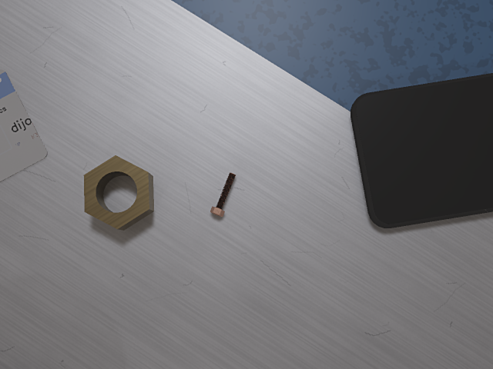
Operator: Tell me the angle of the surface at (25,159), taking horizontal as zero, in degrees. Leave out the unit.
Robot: 0
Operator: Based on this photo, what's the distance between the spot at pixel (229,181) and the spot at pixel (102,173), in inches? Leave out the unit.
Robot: 2.5
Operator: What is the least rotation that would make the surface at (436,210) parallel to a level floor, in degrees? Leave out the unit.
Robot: 0
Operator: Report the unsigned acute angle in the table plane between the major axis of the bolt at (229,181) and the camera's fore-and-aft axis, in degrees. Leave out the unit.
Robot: 23
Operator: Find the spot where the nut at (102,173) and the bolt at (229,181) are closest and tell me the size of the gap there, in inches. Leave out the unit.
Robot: 1.1
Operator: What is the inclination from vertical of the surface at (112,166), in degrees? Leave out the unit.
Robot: 90
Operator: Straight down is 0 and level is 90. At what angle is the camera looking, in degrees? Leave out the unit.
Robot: 6
